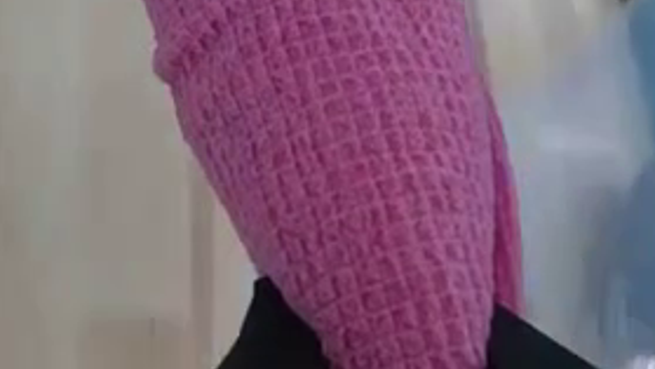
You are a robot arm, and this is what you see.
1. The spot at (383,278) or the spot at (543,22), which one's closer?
the spot at (383,278)
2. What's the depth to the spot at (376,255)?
3.4 in
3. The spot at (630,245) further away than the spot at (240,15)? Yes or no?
yes
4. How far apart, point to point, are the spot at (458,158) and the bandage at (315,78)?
0.8 in
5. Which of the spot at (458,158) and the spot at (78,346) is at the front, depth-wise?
the spot at (458,158)
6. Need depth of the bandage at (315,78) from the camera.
3.7 in
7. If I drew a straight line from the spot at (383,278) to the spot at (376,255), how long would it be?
0.1 in
